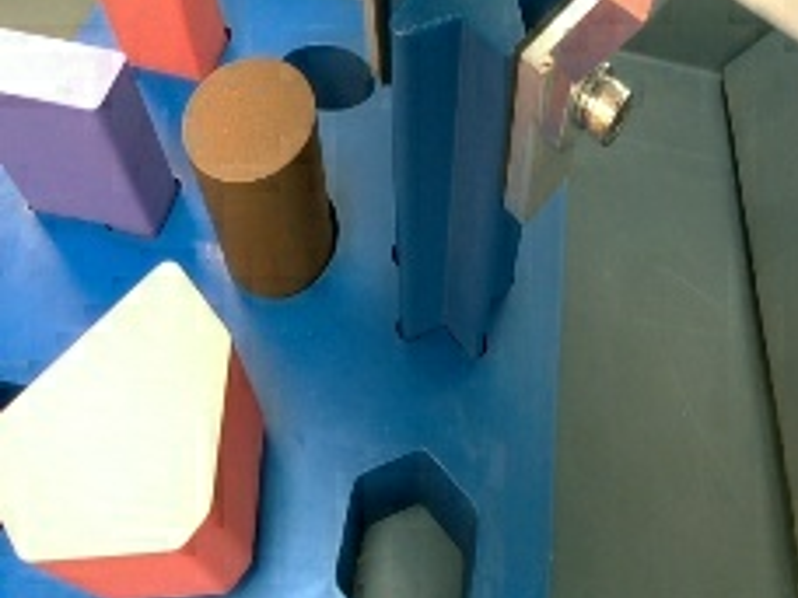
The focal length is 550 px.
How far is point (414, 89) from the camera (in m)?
0.122
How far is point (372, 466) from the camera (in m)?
0.173
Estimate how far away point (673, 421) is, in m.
0.239
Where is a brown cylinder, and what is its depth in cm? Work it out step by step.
Location: (250, 127)
Endpoints: (201, 187), (319, 169)
Span in pixels = sqrt((319 - 201)**2 + (187 - 169)**2) = 119 px
Actual span ~ 3.5 cm
Distance from the camera = focal length * actual span / span in pixels = 550 * 3.5 / 119 = 16.2 cm
